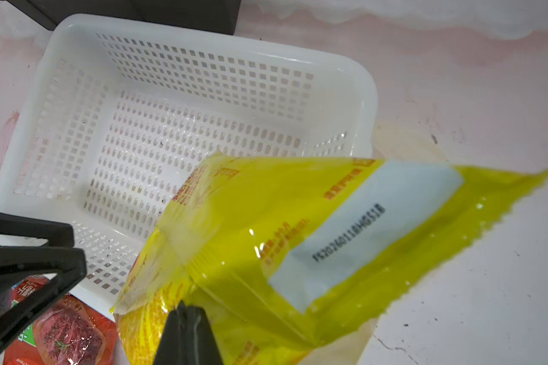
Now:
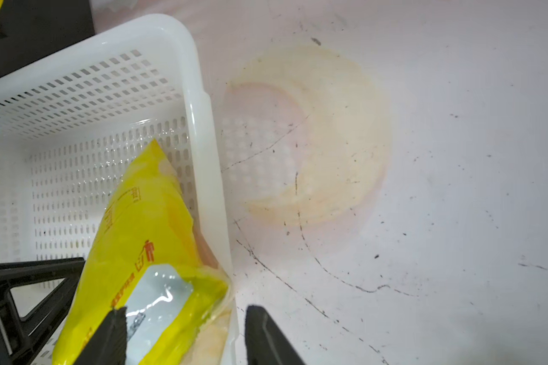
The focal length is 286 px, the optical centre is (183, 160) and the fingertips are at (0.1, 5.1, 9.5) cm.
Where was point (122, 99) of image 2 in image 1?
[252, 96]
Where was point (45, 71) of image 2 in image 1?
[218, 45]
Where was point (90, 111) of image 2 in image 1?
[215, 89]
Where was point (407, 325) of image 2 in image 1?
out of view
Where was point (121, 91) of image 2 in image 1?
[260, 92]
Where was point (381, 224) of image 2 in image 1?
[421, 303]
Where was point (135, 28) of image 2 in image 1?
[327, 60]
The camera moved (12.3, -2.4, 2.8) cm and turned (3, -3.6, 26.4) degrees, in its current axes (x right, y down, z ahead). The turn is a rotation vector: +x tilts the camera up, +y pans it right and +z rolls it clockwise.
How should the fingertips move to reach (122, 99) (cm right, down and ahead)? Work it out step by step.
Match in image 1: (252, 96)
Lens distortion: small
Corrected for the turn = (252, 96) rotated by (-3, 3.6, -26.4) degrees = (237, 82)
Parallax in x = 237 - 122 = 115 px
Pixels from centre = 237 - 183 = 54 px
Depth = (focal length × move right - pixels from centre × move ahead) / parallax = (286 × 12.3 - 54 × 2.8) / 115 = (3517.8 - 151.2) / 115 = 3366.6 / 115 = 29.3 cm
Right of the camera ≈ -6.2 cm
Down from the camera ≈ -5.9 cm
From the fingertips = (right, down, depth) - fingertips = (-6.2, -5.9, 29.3) - (0.1, 5.1, 9.5) = (-6.3, -11.0, 19.8) cm
Between the fingers? no
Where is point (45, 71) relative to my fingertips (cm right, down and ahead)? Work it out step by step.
Match in image 1: (218, 45)
Lens distortion: small
Corrected for the turn = (218, 45) rotated by (-3, 3.6, -26.4) degrees = (184, 54)
Parallax in x = 184 - 45 = 139 px
Pixels from centre = 184 - 183 = 1 px
Depth = (focal length × move right - pixels from centre × move ahead) / parallax = (286 × 12.3 - 1 × 2.8) / 139 = (3517.8 - 2.8) / 139 = 3515 / 139 = 25.3 cm
Right of the camera ≈ -12.2 cm
Down from the camera ≈ -7.4 cm
From the fingertips = (right, down, depth) - fingertips = (-12.2, -7.4, 25.3) - (0.1, 5.1, 9.5) = (-12.3, -12.5, 15.8) cm
Between the fingers? no
